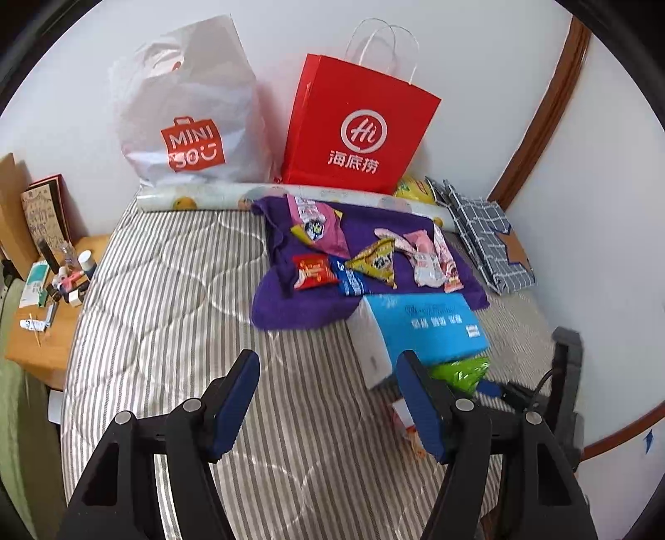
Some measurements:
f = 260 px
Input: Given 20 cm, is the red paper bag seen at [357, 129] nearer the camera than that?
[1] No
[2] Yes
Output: 1
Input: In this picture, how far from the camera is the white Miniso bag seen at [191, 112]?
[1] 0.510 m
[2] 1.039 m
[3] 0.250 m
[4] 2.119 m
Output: 3
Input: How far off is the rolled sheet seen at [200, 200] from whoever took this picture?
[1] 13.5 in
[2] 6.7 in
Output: 1
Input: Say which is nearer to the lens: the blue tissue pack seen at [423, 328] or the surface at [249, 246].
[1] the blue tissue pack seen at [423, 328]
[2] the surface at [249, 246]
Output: 1
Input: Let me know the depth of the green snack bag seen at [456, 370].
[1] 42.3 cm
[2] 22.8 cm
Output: 2
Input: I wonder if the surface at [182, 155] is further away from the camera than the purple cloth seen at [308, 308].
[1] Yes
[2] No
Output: 1
